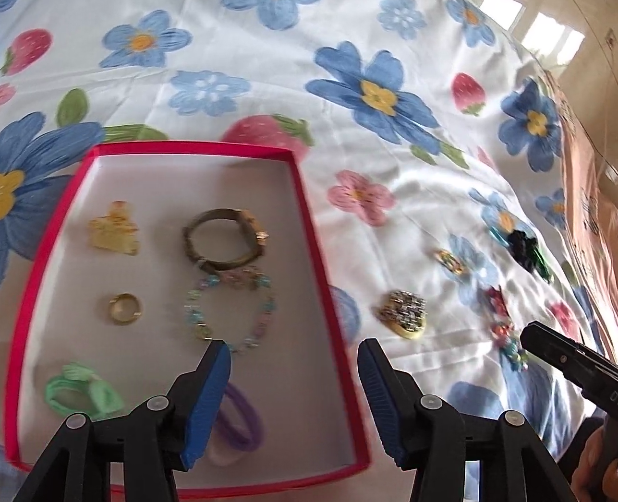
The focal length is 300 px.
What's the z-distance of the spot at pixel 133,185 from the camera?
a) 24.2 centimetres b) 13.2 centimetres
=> a
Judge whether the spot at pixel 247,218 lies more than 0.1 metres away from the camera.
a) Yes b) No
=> a
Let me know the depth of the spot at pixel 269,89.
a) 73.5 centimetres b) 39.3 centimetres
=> b
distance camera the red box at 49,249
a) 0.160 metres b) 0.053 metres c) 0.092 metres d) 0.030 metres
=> a
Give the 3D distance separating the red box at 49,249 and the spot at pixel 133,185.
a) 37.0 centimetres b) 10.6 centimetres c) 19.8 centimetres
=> b
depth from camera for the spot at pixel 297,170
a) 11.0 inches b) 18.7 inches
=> a
